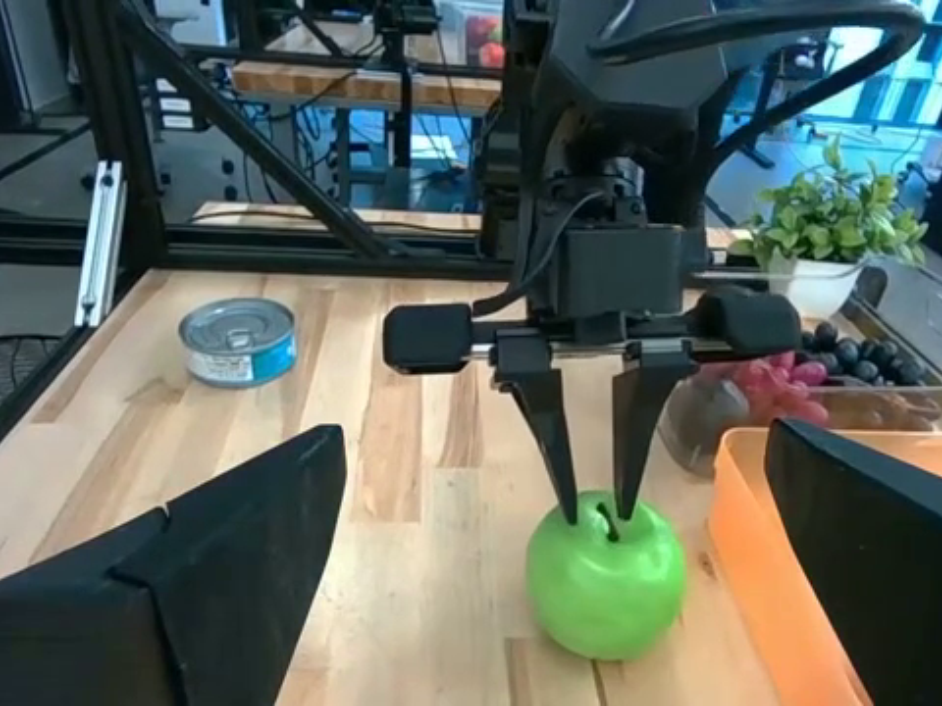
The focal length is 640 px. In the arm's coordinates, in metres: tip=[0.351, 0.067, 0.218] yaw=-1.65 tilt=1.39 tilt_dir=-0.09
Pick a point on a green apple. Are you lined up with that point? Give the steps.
Green apple: pixel (607, 571)
Going straight down, the gripper lands: below the image
Offset right in the image: about 0.040 m
Offset up in the image: about 0.114 m
Image right, in the arm's axes = (cos(yaw), sin(yaw)) = (cos(-1.65), sin(-1.65)) = (-0.079, -0.997)
Image up, in the arm's axes = (-sin(yaw), cos(yaw)) = (0.997, -0.079)
Move = offset right * image right + offset up * image up = 0.040 * (-0.079, -0.997) + 0.114 * (0.997, -0.079) = (0.110, -0.049) m
Goal = tip + move = (0.351, 0.067) + (0.110, -0.049) = (0.461, 0.018) m
Distance to move = sqrt(0.110^2 + (-0.049)^2) = 0.120 m
Lined up (within 0.02 m)? 0.120 >= 0.02, so no
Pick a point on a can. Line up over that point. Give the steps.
Can: pixel (236, 332)
Going straight down, the gripper lands: below the image
Offset right in the image: about -0.216 m
Offset up in the image: about 0.345 m
Image right, in the arm's axes = (cos(yaw), sin(yaw)) = (cos(-1.65), sin(-1.65)) = (-0.079, -0.997)
Image up, in the arm's axes = (-sin(yaw), cos(yaw)) = (0.997, -0.079)
Move = offset right * image right + offset up * image up = -0.216 * (-0.079, -0.997) + 0.345 * (0.997, -0.079) = (0.361, 0.188) m
Goal = tip + move = (0.351, 0.067) + (0.361, 0.188) = (0.712, 0.255) m
Distance to move = sqrt(0.361^2 + 0.188^2) = 0.407 m
Lined up before moving (within 0.02 m)? 0.407 >= 0.02, so no
